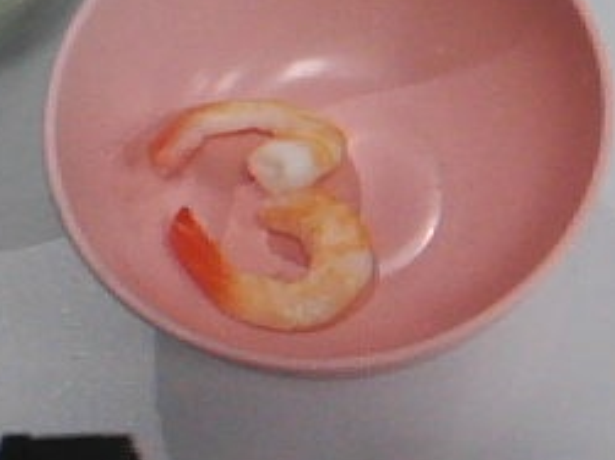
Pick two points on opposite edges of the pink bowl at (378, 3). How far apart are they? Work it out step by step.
True span ≈ 13.3 cm
Edges: (68, 36), (586, 208)
Span in the image = √((586 - 68)² + (208 - 36)²) = 546 px
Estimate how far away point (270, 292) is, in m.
0.312
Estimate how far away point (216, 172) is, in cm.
32.8
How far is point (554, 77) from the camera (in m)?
0.308
